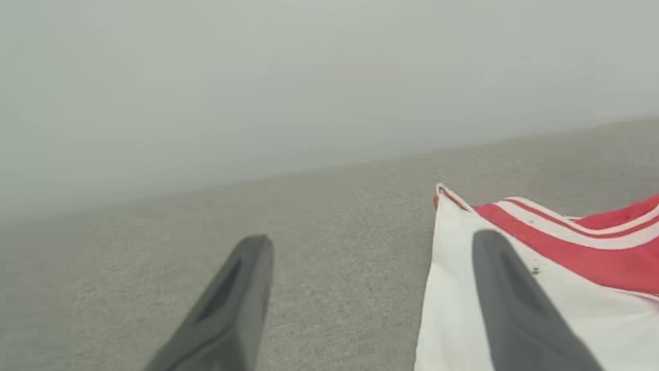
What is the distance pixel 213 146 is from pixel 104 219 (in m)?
0.19

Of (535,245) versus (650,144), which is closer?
(535,245)

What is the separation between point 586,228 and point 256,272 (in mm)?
286

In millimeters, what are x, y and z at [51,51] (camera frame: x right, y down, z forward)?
(-242, -117, 480)

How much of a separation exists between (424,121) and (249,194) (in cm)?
28.8

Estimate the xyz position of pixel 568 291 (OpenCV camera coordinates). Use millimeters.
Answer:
(127, 57, 255)

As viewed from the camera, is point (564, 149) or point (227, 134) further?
point (227, 134)

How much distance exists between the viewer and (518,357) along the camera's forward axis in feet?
0.25

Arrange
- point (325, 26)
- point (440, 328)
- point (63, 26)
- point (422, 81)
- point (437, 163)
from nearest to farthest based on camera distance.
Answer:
point (440, 328)
point (437, 163)
point (63, 26)
point (325, 26)
point (422, 81)

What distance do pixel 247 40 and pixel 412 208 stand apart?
0.26m

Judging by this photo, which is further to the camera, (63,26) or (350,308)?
(63,26)

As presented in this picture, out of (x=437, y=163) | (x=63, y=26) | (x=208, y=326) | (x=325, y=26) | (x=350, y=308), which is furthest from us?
(x=325, y=26)

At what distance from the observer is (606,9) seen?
0.60 metres

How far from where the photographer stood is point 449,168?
424 mm

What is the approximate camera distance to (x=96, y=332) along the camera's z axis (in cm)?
28.9

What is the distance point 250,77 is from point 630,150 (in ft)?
1.24

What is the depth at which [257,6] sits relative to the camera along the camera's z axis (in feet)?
1.64

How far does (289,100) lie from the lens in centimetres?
55.8

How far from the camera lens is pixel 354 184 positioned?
406mm

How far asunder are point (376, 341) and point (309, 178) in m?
0.18

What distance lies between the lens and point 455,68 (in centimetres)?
58.8

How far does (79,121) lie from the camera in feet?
1.70

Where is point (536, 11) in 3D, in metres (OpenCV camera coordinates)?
(0.241, -0.205, 0.577)
